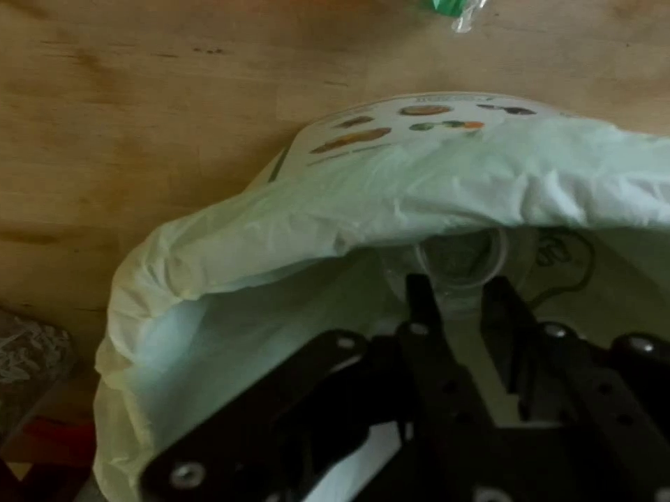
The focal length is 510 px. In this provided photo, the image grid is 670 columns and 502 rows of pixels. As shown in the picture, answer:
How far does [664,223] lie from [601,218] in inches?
0.68

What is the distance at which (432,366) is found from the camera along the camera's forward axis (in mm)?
105

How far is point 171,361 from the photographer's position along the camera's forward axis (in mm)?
179

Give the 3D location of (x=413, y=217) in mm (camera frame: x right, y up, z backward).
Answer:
(21, 9, -133)

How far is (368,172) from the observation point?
0.458ft

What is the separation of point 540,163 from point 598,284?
0.16 meters

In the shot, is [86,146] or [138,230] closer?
[86,146]

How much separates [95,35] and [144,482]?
308 millimetres

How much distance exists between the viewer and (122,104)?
336 millimetres

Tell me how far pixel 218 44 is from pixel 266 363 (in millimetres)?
201

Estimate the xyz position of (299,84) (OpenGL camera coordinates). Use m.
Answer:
(-0.022, 0.105, -0.325)

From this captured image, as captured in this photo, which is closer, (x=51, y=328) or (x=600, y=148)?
(x=600, y=148)

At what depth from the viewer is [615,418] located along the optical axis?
0.284 ft

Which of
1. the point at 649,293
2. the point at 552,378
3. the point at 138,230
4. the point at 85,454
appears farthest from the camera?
the point at 85,454

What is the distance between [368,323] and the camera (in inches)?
11.42

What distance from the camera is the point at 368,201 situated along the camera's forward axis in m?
0.13

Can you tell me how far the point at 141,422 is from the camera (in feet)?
0.57

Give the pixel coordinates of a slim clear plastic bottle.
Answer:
(463, 259)
